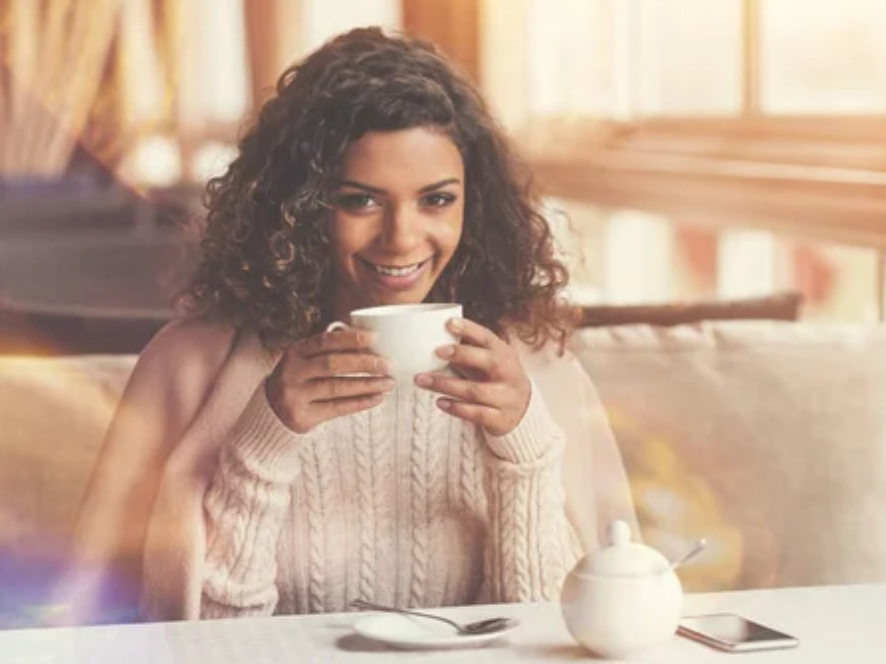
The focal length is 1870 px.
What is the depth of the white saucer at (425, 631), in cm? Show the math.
Opposite edges: (352, 629), (508, 636)
Actual span across the line of sight ~ 12.8 cm
Apparent span = sqrt((508 - 352)**2 + (636 - 629)**2) = 156 px
Distance from the camera = focal length * actual span / apparent span = 1870 * 12.8 / 156 = 153.4 cm
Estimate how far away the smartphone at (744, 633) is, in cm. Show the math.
Opposite edges: (678, 624), (798, 644)
Actual span across the line of sight ~ 10.0 cm
Apparent span = sqrt((798 - 678)**2 + (644 - 624)**2) = 122 px
Distance from the camera = focal length * actual span / apparent span = 1870 * 10.0 / 122 = 153.3 cm
